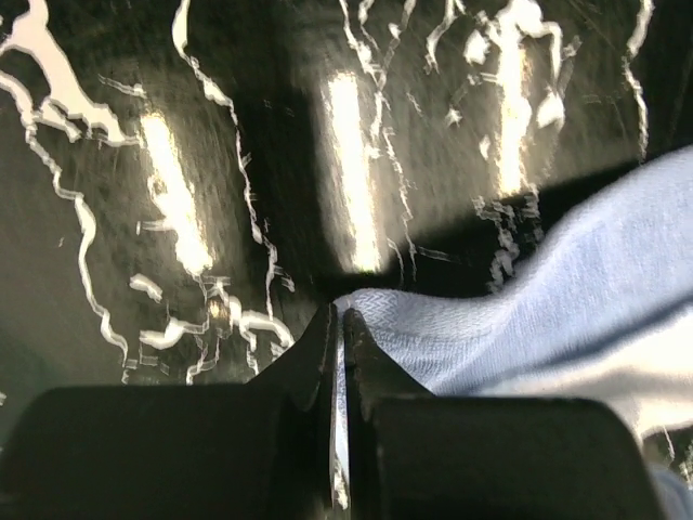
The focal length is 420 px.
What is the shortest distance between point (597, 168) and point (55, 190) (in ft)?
0.58

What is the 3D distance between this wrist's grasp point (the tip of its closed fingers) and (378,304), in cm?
1.5

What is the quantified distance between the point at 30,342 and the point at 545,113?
0.626 ft

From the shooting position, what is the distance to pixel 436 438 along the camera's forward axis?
32 mm

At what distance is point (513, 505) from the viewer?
0.03 meters

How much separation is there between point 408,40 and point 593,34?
0.06 m

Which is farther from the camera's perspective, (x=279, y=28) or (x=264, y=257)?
(x=264, y=257)

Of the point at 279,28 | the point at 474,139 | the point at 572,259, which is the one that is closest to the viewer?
the point at 279,28

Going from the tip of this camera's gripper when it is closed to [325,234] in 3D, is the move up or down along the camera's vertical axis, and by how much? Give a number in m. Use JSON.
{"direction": "up", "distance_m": 0.029}

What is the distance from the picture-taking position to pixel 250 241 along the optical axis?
14.1cm

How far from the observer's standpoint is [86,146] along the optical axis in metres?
0.12

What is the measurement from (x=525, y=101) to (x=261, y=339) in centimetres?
12.4

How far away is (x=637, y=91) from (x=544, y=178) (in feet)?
0.13

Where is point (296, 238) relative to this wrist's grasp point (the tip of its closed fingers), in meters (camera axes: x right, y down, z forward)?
(-0.016, -0.028, -0.006)

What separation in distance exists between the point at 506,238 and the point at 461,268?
2.0 cm

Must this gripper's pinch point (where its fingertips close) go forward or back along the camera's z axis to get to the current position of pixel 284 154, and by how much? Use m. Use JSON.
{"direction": "back", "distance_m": 0.020}

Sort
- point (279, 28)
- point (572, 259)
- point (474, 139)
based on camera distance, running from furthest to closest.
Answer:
point (572, 259), point (474, 139), point (279, 28)

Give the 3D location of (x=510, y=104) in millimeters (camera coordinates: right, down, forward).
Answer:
(52, -51, 134)

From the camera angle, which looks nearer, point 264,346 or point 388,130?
point 388,130

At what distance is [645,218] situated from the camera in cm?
15.8

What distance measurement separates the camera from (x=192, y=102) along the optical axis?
4.64 inches

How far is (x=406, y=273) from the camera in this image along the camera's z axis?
0.518 feet

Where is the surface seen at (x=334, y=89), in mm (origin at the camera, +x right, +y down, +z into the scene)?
(-4, -51, 123)

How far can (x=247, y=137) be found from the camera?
4.92 inches

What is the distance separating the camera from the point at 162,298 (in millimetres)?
145

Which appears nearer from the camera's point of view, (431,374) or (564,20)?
(564,20)

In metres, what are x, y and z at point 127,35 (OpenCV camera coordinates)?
(-0.057, -0.059, 0.108)
